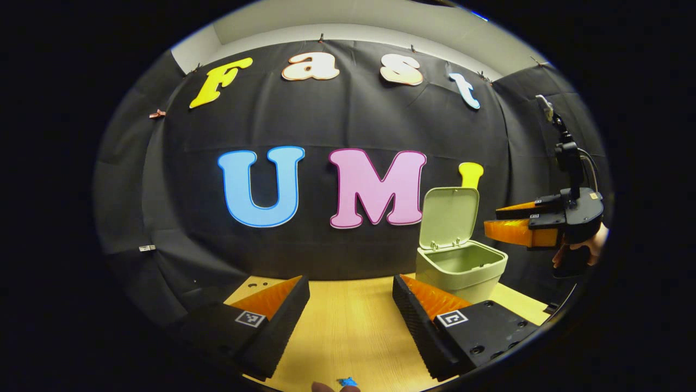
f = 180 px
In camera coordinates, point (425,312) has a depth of 0.08 metres.
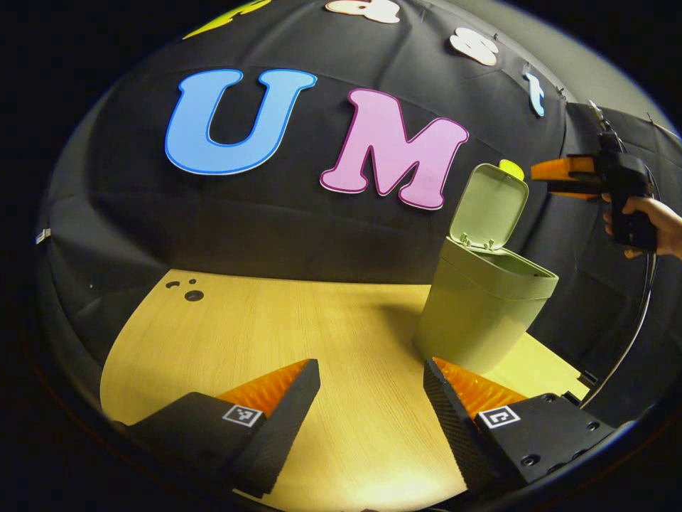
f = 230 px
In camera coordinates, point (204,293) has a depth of 0.52 metres.
